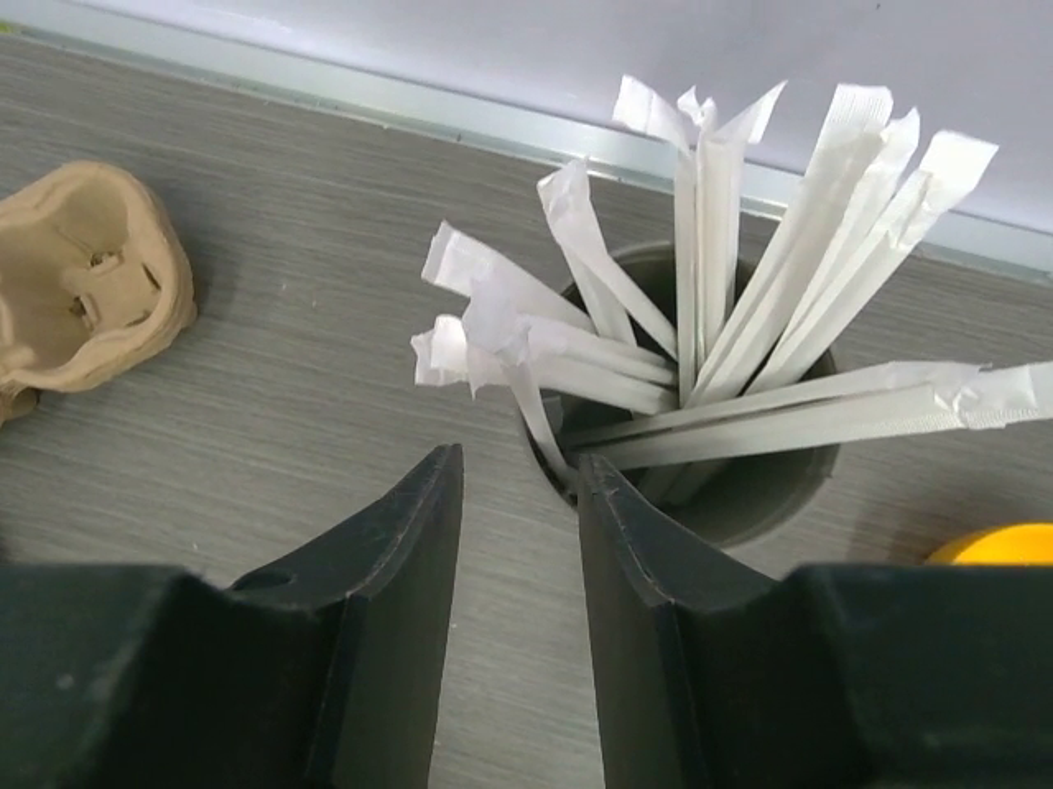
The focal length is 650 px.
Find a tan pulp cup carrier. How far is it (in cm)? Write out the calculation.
Location: (96, 286)
Opposite edges: (33, 185), (108, 378)
Span in the image = sqrt((108 - 33)^2 + (378 - 185)^2) = 207 px
Physical span ≈ 10.6 cm
Depth = focal length * physical span / span in the image = 650 * 10.6 / 207 = 33.3 cm
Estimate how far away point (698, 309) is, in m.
0.224
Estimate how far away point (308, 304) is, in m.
0.373
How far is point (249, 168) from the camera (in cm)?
38.1
